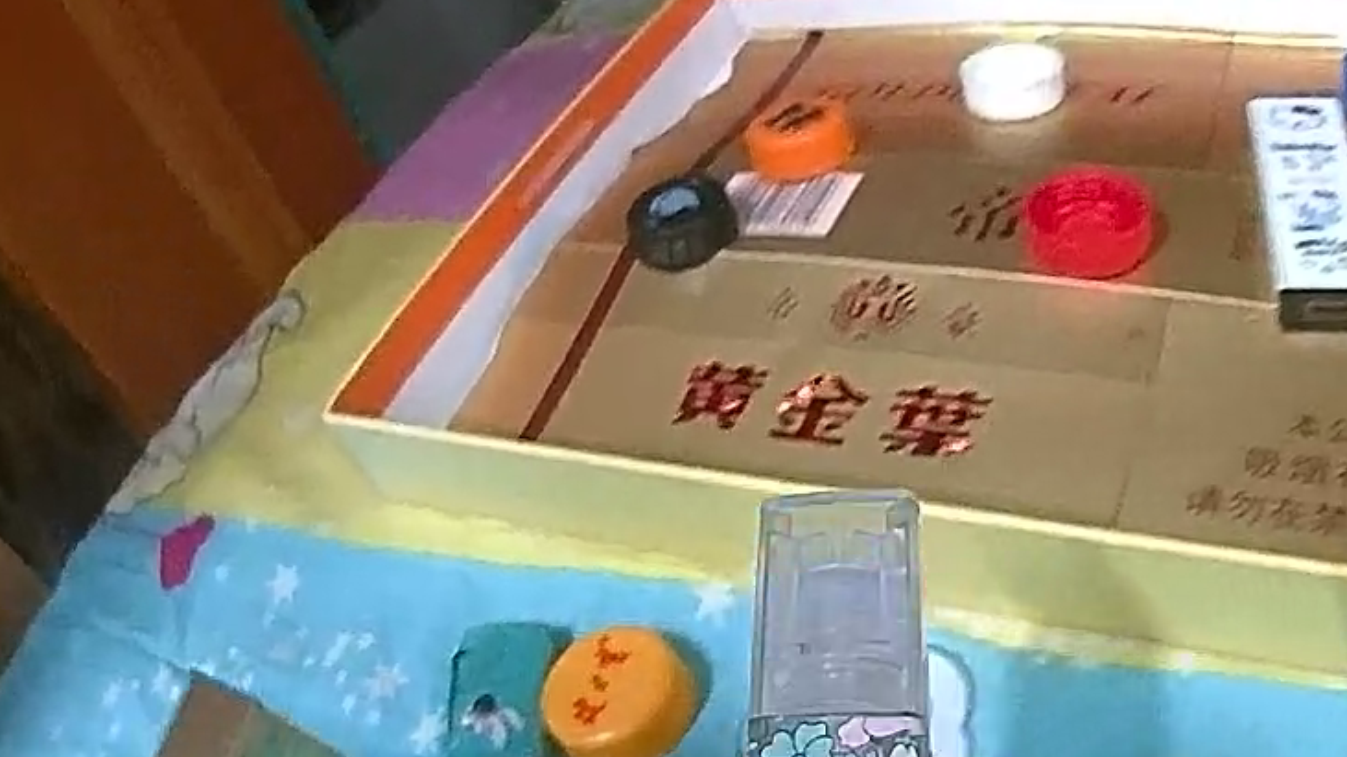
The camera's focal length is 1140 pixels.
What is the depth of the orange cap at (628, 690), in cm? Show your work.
True span ≈ 3.0 cm
Edge pixels: (563, 748), (675, 650)
Apparent span = √((675 − 563)² + (748 − 650)²) = 149 px
Depth = focal length × true span ÷ apparent span = 1140 × 3.0 ÷ 149 = 23.0 cm
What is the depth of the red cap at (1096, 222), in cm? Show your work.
True span ≈ 3.1 cm
Edge pixels: (1025, 222), (1156, 222)
Apparent span = 1156 − 1025 = 131 px
Depth = focal length × true span ÷ apparent span = 1140 × 3.1 ÷ 131 = 27.0 cm
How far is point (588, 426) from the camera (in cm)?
28.1
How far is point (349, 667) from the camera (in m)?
0.253
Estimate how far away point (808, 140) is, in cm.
30.9
